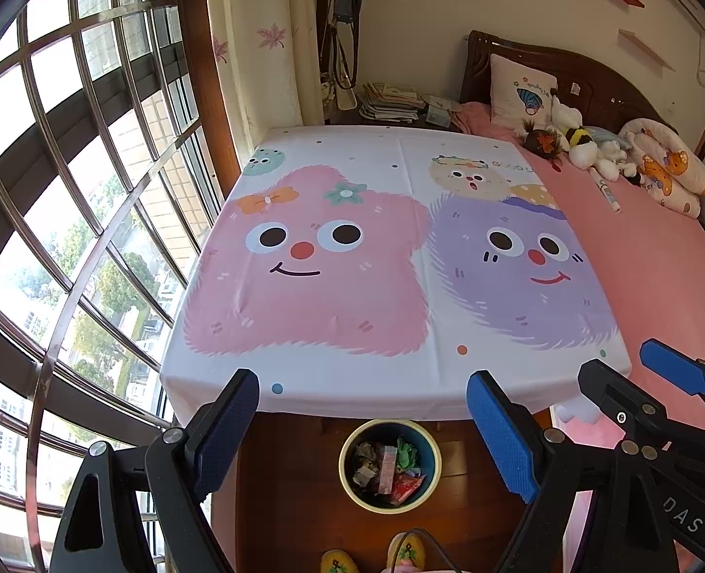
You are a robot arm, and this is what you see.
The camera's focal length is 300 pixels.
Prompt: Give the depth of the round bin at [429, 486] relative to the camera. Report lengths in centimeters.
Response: 56.0 centimeters

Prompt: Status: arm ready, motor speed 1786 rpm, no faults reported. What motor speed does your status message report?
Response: 1786 rpm

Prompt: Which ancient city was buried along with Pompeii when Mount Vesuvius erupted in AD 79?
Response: Herculaneum

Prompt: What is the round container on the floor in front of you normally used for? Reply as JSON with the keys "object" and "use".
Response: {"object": "bin", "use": "holding rubbish"}

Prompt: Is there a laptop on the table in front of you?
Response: No, there is no laptop on the table.

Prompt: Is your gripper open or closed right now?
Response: My gripper is open.

